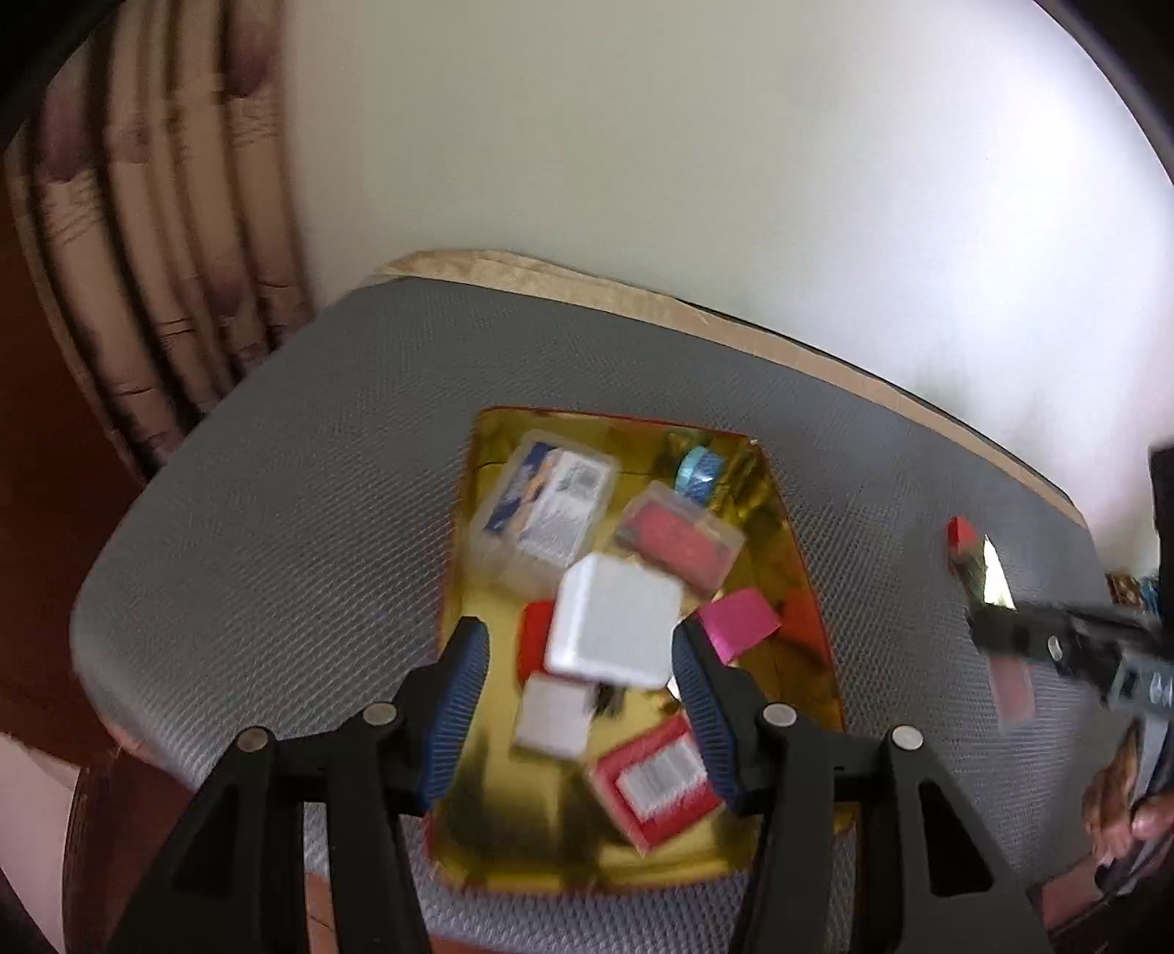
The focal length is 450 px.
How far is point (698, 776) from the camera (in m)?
0.141
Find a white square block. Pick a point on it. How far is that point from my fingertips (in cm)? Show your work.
Where the fingertips would meet: at (577, 621), depth ~ 13.1 cm
White square block: at (617, 610), depth ~ 17.3 cm
Ahead = object depth - fingertip depth = 17.3 - 13.1 = 4.2 cm
Right of the fingertips ~ 1.6 cm
Down from the fingertips ~ 0.7 cm
Straight-line distance = sqrt(ahead**2 + right**2 + down**2) = sqrt(4.2**2 + 1.6**2 + 0.7**2) = 4.5 cm
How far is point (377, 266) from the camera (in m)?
0.542
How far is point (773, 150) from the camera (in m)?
0.321
